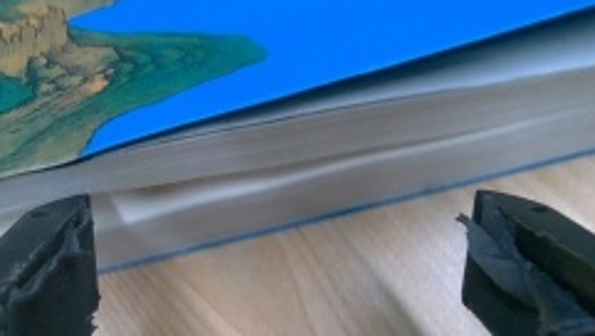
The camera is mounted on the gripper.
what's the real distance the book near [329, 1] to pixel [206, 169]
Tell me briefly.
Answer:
Around 4.5 centimetres, point to point.
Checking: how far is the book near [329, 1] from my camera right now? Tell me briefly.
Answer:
Approximately 11.9 centimetres.
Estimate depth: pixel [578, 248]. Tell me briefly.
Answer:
The depth is 7.6 centimetres.
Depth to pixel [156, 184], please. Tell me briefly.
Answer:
Around 10.8 centimetres.
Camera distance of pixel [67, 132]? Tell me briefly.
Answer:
It's roughly 9.9 centimetres from the lens.
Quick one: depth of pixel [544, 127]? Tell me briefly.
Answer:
Maybe 13.1 centimetres.
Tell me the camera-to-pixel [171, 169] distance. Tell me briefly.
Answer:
10.5 centimetres from the camera.
